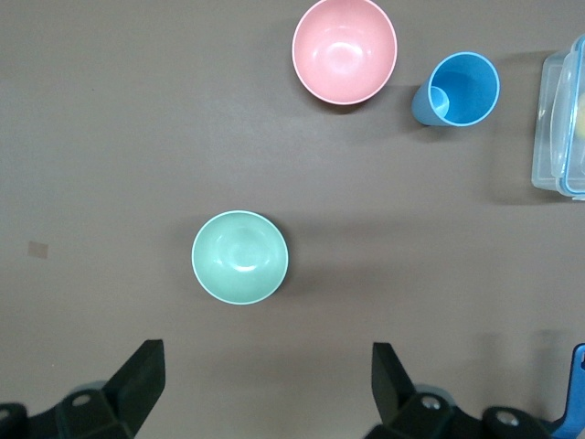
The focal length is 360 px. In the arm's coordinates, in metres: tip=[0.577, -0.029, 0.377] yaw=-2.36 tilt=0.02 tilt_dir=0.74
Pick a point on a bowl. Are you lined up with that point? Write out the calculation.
Bowl: pixel (240, 253)
Going straight down, the gripper lands at: (289, 231)
Error right in the picture ≈ -0.075 m
Error up in the picture ≈ -0.034 m
Picture right, in the arm's axes = (cos(yaw), sin(yaw)) = (cos(-2.36), sin(-2.36)) = (-0.710, -0.704)
Picture up, in the arm's axes = (-sin(yaw), cos(yaw)) = (0.704, -0.710)
Move = error right × picture right + error up × picture up = -0.075 × (-0.710, -0.704) + (-0.034) × (0.704, -0.710) = (0.029, 0.077) m
Target = tip + move = (0.577, -0.029) + (0.029, 0.077) = (0.606, 0.048) m
Length of the move = √(0.029² + 0.077²) = 0.082 m
Lined up (within 0.02 m)? 0.082 ≥ 0.02, so no
